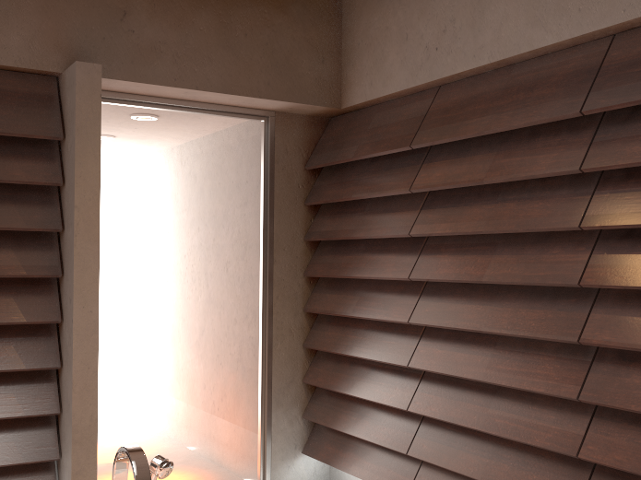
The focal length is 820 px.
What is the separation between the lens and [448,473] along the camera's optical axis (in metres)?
3.34

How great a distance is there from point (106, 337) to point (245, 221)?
90 centimetres

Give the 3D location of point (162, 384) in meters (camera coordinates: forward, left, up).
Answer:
(4.02, 0.76, -0.70)

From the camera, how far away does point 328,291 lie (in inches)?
167

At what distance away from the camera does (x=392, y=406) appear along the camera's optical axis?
3593 millimetres

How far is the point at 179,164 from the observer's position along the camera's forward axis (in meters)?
4.09

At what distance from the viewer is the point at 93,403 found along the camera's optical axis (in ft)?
10.9

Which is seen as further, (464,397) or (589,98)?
(464,397)

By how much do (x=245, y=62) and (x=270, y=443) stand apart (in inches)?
76.1

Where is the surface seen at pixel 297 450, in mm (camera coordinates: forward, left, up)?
(4330, 122, -1116)

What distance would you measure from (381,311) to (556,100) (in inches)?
52.5

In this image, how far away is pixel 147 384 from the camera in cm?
398

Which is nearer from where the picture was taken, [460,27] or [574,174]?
[574,174]

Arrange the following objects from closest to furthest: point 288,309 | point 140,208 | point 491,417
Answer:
1. point 491,417
2. point 140,208
3. point 288,309

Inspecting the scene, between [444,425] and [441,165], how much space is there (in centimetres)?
109

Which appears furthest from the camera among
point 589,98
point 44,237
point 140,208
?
point 140,208

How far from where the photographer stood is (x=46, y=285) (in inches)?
138

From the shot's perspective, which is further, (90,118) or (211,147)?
(211,147)

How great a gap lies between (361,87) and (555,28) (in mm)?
1325

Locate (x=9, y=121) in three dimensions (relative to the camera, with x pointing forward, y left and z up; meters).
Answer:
(3.40, 1.25, 0.48)

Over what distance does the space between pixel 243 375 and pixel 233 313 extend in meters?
0.32

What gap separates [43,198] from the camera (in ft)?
11.5

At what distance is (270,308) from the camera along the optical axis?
427 cm
